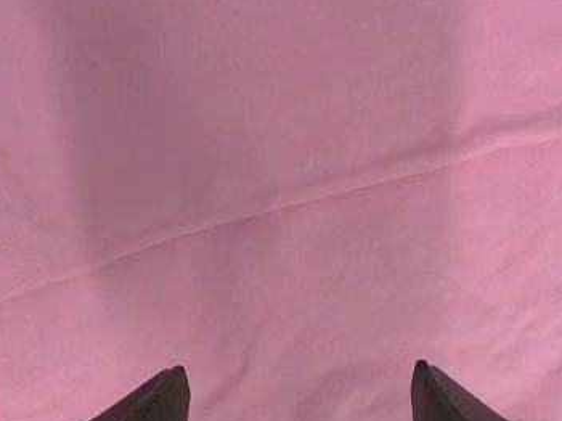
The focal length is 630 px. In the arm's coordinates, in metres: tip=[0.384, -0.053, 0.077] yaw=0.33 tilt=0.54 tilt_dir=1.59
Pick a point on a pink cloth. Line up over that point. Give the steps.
Pink cloth: pixel (288, 158)
Where the gripper would land: (262, 290)
Gap right in the picture ~ 0.009 m
Gap up in the picture ~ 0.042 m
Picture right, in the arm's axes = (cos(yaw), sin(yaw)) = (cos(0.33), sin(0.33)) = (0.946, 0.324)
Picture up, in the arm's axes = (-sin(yaw), cos(yaw)) = (-0.324, 0.946)
Move = gap right * picture right + gap up * picture up = 0.009 * (0.946, 0.324) + 0.042 * (-0.324, 0.946) = (-0.005, 0.043) m
New position = tip + move = (0.384, -0.053) + (-0.005, 0.043) = (0.379, -0.010) m
Distance to move = sqrt((-0.005)**2 + 0.043**2) = 0.043 m
Lined up before the move (within 0.02 m)? 0.043 >= 0.02, so no
